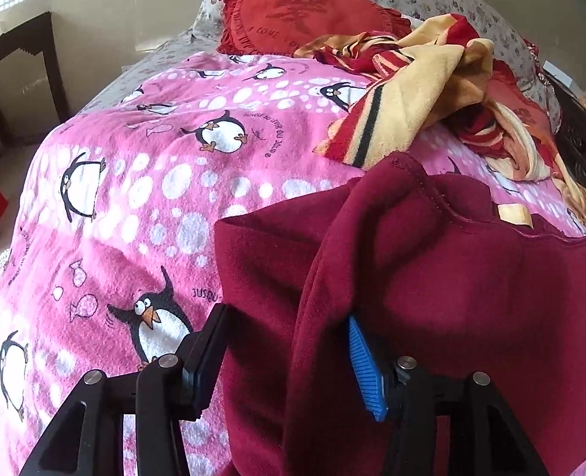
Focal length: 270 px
Depth to the pink penguin bedspread at column 124, row 191, please. It may not be in the frame, in which case answer 'absent'. 5.7 inches.
How far is the maroon garment at column 439, row 294 from me, looking through this camera? It may not be in the frame, in which case answer 'absent'. 4.4 inches.
